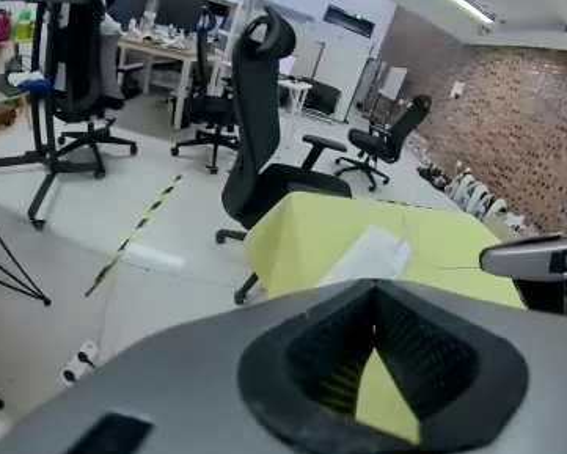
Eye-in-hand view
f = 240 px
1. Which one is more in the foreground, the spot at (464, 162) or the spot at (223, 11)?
the spot at (464, 162)
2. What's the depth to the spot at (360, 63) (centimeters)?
351 cm
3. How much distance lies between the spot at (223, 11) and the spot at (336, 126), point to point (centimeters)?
289 cm
